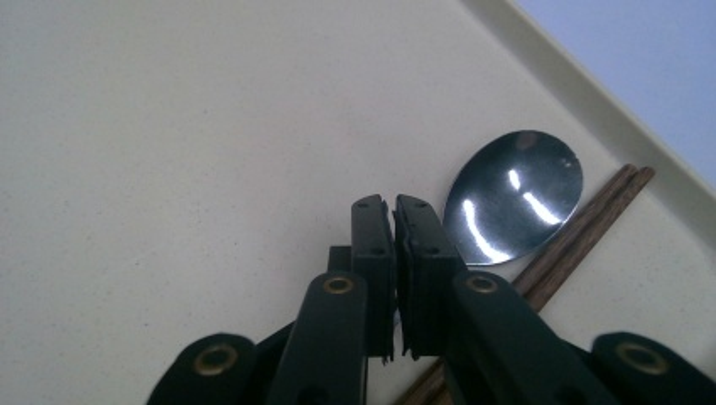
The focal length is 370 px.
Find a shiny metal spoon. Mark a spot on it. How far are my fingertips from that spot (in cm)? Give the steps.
Where the fingertips would meet: pixel (386, 223), depth ≈ 11.2 cm
Shiny metal spoon: pixel (514, 198), depth ≈ 11.6 cm
Forward = object depth - fingertip depth = 11.6 - 11.2 = 0.4 cm
Right of the fingertips ≈ 4.1 cm
Down from the fingertips ≈ -0.8 cm
Distance = √(forward² + right² + down²) = √(0.4² + 4.1² + (-0.8)²) = 4.2 cm
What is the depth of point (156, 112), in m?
0.14
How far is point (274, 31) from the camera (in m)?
0.16
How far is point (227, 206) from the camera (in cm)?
12.5
